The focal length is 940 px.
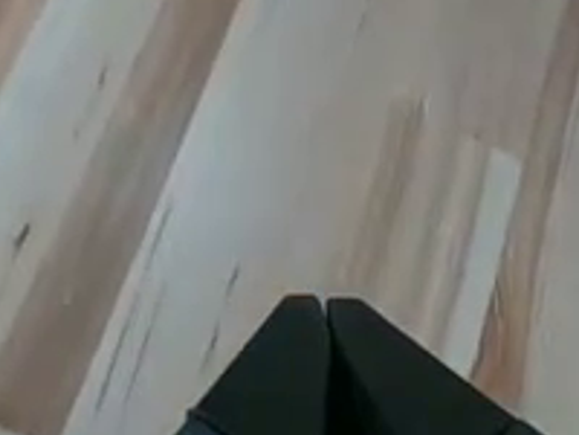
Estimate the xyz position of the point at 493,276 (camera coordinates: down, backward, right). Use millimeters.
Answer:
(15, -245, 52)

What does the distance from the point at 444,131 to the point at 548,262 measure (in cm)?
4.4

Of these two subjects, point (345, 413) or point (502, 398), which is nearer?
point (345, 413)

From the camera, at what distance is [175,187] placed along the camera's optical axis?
0.736 ft

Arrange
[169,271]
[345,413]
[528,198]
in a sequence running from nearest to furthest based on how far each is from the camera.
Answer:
[345,413] < [169,271] < [528,198]

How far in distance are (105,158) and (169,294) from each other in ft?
0.117

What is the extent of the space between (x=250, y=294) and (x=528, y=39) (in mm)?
114

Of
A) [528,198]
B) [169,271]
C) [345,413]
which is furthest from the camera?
[528,198]

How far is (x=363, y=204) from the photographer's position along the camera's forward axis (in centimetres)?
23.9

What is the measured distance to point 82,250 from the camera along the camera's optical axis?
0.700ft

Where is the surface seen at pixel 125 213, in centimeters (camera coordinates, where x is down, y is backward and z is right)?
(-0.1, -21.9, -3.9)

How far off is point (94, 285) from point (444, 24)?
12.2 cm

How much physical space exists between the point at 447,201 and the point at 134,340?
8.9 cm

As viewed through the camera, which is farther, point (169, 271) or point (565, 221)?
point (565, 221)

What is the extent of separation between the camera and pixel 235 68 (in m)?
0.238

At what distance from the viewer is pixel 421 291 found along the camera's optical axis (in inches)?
9.35

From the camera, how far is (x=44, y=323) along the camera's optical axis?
0.206 meters

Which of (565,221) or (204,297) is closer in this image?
(204,297)

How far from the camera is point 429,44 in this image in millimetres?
258

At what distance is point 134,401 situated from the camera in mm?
208

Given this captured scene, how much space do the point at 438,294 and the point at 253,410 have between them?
0.168 metres

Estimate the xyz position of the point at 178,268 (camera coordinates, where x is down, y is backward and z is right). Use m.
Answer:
(0.012, -0.219, -0.026)

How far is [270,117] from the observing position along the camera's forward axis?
237 mm
